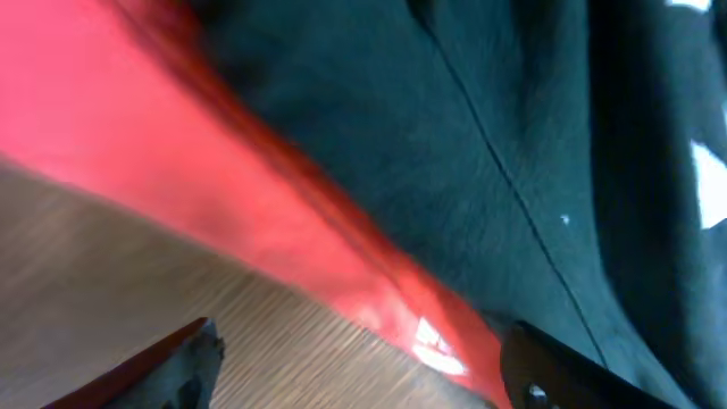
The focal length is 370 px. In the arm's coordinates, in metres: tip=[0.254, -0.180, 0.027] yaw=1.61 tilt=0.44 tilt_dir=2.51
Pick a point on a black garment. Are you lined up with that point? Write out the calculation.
Black garment: pixel (543, 243)
Going straight down, the gripper lands at: (330, 293)
Error right in the image ≈ 0.085 m
Error up in the image ≈ 0.015 m
Image right, in the arm's axes = (cos(yaw), sin(yaw)) = (cos(1.61), sin(1.61)) = (-0.039, 0.999)
Image up, in the arm's axes = (-sin(yaw), cos(yaw)) = (-0.999, -0.039)
Move = error right * image right + error up * image up = 0.085 * (-0.039, 0.999) + 0.015 * (-0.999, -0.039) = (-0.018, 0.084) m
Goal = tip + move = (0.254, -0.180) + (-0.018, 0.084) = (0.236, -0.096) m
Length of the move = sqrt((-0.018)^2 + 0.084^2) = 0.086 m
Lined up (within 0.02 m)? 0.086 >= 0.02, so no
